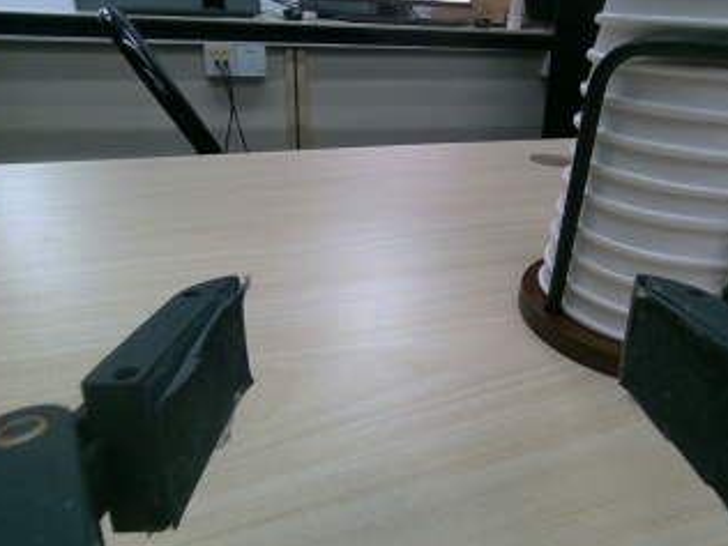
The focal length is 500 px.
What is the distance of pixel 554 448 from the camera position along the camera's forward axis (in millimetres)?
171

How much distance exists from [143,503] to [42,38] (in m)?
1.560

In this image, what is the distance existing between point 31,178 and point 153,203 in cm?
12.9

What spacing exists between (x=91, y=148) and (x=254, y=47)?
54.3 centimetres

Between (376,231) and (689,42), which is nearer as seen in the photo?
(689,42)

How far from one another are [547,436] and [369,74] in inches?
62.80

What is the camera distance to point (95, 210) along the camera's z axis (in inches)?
14.28

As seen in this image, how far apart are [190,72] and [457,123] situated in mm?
877

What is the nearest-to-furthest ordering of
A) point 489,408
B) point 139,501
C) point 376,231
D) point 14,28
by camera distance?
point 139,501 < point 489,408 < point 376,231 < point 14,28

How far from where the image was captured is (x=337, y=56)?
61.36 inches

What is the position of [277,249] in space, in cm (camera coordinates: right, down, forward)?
(-5.2, -1.4, 30.8)

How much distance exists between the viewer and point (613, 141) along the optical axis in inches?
7.18

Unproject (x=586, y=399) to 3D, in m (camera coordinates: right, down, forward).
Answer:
(0.088, 0.050, 0.193)

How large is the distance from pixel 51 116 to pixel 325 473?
1.537m

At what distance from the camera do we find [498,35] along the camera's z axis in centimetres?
157.8

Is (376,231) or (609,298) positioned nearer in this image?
(609,298)

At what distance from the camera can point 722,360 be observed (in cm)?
7.0

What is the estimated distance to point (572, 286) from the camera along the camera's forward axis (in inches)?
8.48

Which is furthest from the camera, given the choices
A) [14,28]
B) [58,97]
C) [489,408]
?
[58,97]

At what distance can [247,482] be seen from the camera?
0.522ft

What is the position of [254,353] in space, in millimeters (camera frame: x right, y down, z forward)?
(-47, 35, 217)

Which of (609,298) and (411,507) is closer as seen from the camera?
(411,507)

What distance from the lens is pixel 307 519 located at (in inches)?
5.81
